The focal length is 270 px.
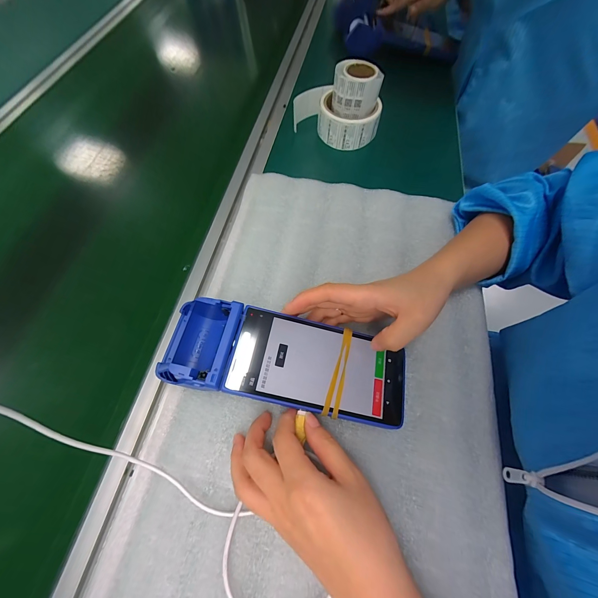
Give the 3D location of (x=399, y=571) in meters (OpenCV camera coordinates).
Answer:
(0.060, 0.162, 0.163)

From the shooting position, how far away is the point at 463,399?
0.27 meters

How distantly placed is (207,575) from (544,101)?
735 millimetres

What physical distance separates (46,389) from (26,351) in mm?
112

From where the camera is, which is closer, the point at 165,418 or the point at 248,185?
the point at 165,418

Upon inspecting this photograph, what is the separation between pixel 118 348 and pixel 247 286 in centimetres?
79.0

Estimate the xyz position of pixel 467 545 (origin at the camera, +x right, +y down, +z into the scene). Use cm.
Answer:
(13.4, 19.5, 21.7)

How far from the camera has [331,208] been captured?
0.37 metres

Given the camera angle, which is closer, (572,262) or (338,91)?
(572,262)

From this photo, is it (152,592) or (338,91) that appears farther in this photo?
(338,91)

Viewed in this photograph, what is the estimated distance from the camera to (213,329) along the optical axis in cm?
29.1

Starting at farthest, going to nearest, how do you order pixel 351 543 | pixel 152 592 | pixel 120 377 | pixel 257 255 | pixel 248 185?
pixel 120 377 > pixel 248 185 > pixel 257 255 > pixel 152 592 > pixel 351 543

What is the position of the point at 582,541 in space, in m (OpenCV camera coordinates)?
(0.167, 0.143, 0.162)

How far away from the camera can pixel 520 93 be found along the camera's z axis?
0.43 meters

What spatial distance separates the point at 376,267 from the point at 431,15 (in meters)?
0.62

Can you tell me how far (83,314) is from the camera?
829 millimetres

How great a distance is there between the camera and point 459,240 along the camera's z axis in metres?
0.31

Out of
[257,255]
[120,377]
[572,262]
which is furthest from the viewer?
[120,377]

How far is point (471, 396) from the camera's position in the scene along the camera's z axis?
271 mm

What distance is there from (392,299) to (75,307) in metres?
0.95

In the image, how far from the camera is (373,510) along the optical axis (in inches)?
7.12

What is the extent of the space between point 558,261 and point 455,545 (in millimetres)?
281

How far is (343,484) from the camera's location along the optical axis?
0.616ft
